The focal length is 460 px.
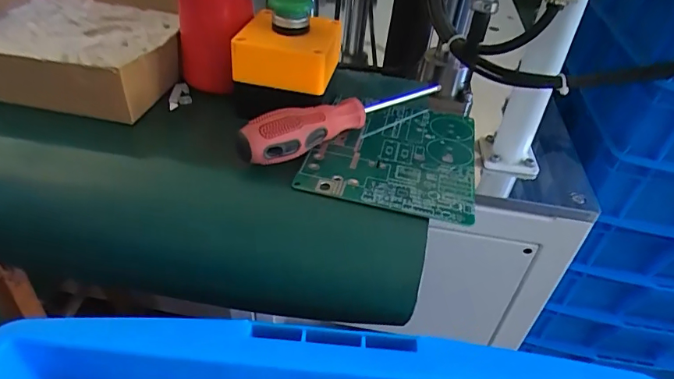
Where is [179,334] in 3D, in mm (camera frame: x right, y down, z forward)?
(-100, 92, 291)

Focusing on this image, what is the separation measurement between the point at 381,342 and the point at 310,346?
4.5 cm

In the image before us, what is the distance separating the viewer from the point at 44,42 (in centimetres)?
44.3

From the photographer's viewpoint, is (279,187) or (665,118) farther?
(665,118)

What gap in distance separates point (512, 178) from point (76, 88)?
46.5cm

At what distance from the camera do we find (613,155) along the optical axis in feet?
2.142

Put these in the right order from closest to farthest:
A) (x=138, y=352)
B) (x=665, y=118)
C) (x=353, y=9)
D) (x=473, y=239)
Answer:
(x=138, y=352), (x=473, y=239), (x=665, y=118), (x=353, y=9)

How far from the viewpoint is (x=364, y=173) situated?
33.0 cm

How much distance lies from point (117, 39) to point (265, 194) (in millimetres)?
273

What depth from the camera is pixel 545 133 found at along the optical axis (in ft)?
1.862

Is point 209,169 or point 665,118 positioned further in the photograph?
point 665,118

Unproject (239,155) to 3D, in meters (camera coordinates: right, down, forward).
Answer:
(-0.068, -0.024, 0.320)

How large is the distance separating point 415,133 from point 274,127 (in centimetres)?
12.7

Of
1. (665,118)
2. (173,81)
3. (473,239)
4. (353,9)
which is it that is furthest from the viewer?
(353,9)

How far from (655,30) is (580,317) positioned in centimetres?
50.3

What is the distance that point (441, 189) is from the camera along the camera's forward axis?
32.4 cm

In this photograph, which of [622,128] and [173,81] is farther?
[622,128]

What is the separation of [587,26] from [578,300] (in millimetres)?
475

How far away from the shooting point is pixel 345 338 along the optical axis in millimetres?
297

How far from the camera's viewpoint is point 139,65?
361mm

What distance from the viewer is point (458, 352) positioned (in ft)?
0.956

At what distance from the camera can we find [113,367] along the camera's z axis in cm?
29.4

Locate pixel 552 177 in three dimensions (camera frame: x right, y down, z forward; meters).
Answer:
(0.247, -0.014, 0.529)
